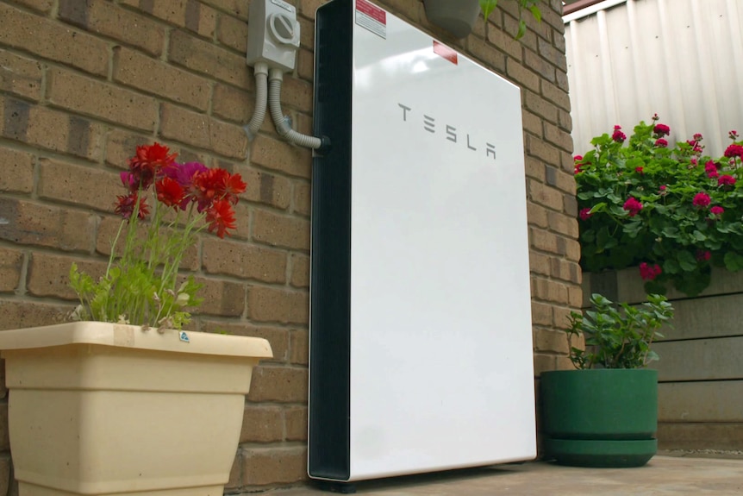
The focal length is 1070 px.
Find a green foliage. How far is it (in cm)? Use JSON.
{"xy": [617, 332], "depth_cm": 282.2}
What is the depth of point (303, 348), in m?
2.310
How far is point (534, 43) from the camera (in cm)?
322.1
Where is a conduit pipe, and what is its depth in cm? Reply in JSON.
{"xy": [284, 121], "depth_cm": 231.9}
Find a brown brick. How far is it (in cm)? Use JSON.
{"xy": [102, 100], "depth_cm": 207.6}
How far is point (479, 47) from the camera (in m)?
2.977
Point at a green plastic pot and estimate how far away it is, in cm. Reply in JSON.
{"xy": [600, 417], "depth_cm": 269.9}
